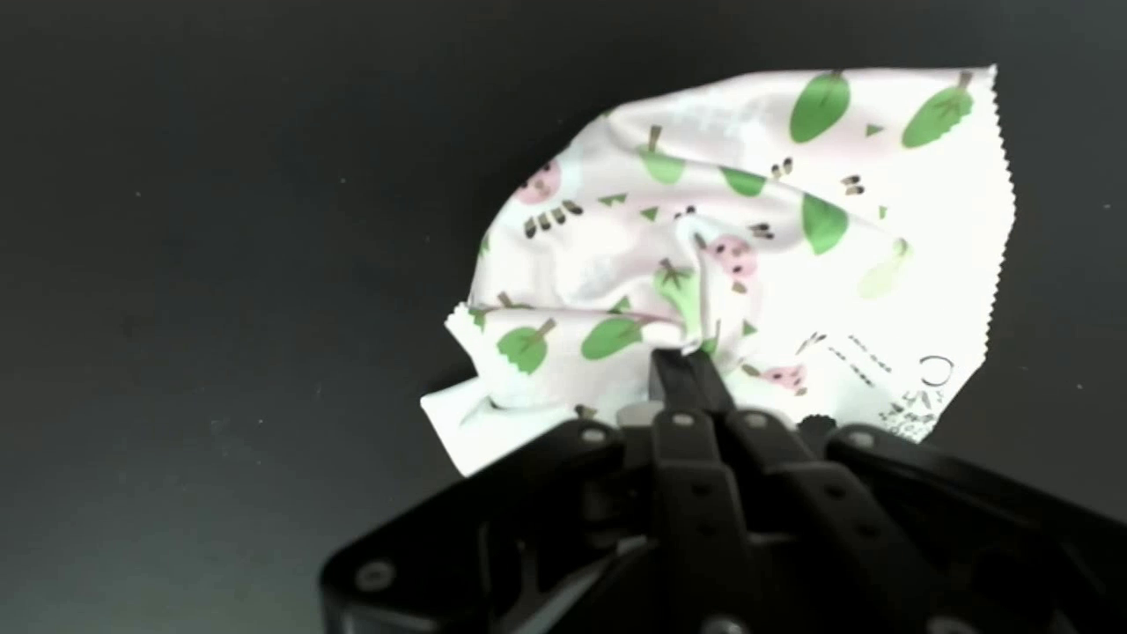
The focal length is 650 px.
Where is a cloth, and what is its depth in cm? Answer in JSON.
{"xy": [761, 223], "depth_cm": 17.6}
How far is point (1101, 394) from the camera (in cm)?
21.2
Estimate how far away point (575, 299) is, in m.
0.18
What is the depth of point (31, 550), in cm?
29.1
